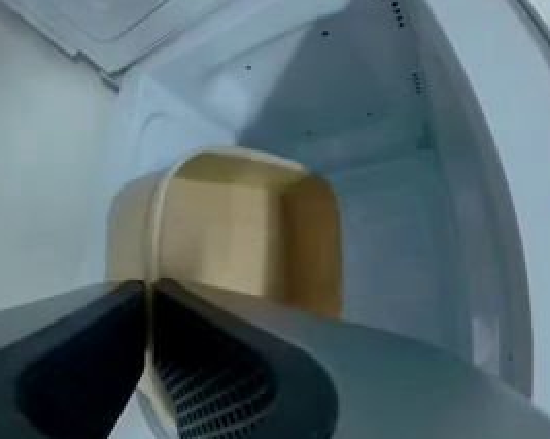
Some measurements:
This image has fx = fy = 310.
<question>Quick one: pixel x=365, y=118 nearer the lens than the container near x=246, y=233?
(1) Yes (2) No</question>
<answer>2</answer>
<question>Need depth of pixel x=252, y=250 from the camera.
(1) 33.1 cm (2) 17.6 cm</question>
<answer>2</answer>
<question>i need the depth for pixel x=295, y=258
(1) 13.1 cm (2) 19.3 cm</question>
<answer>2</answer>
<question>Next, the distance between the container near x=246, y=233 and pixel x=58, y=221.
(1) 12.2 cm (2) 5.6 cm</question>
<answer>1</answer>
